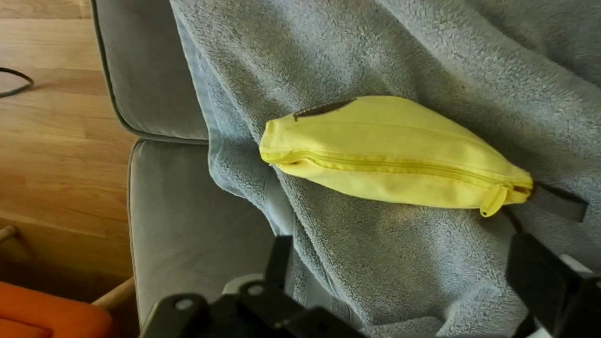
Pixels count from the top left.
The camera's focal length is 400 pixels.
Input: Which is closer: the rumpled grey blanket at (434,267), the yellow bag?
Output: The yellow bag
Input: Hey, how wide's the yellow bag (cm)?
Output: Approximately 8.1 cm
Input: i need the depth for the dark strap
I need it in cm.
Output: Approximately 25.8 cm
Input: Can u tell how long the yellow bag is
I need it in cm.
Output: Approximately 19.4 cm
